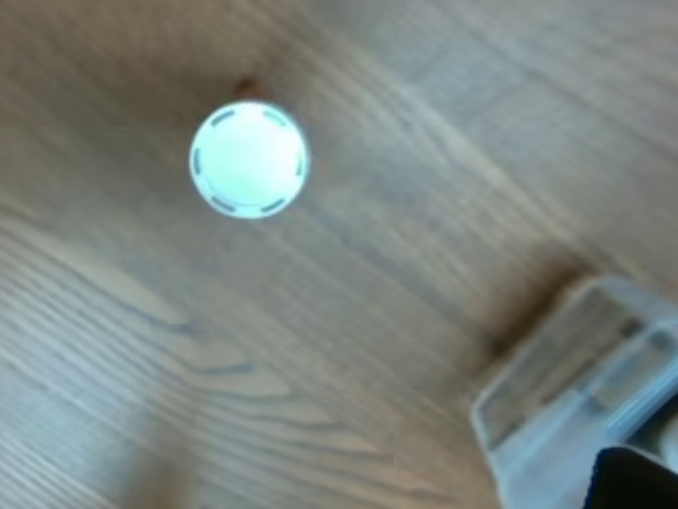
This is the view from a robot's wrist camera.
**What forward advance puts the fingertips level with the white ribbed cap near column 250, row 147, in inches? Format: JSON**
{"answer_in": 4.5}

